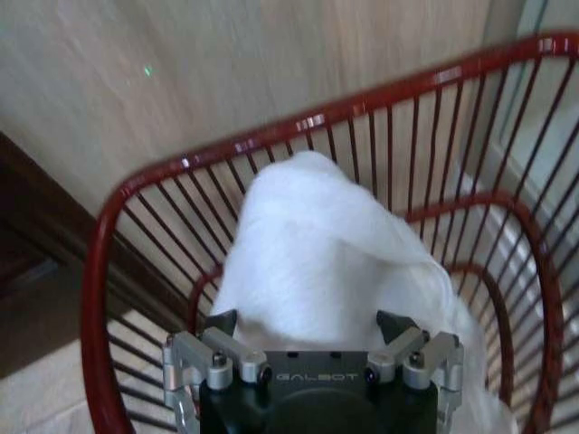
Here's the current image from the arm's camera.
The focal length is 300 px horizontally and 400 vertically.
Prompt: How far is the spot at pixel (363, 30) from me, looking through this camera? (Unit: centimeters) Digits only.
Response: 32.0

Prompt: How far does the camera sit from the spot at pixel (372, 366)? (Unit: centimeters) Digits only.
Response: 12.9

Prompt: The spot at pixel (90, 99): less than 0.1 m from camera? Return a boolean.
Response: False

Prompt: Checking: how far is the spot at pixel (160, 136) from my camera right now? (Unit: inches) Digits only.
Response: 12.8

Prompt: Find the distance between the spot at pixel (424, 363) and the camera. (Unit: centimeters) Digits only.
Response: 13.2

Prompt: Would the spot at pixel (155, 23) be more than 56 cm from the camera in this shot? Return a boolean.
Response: False

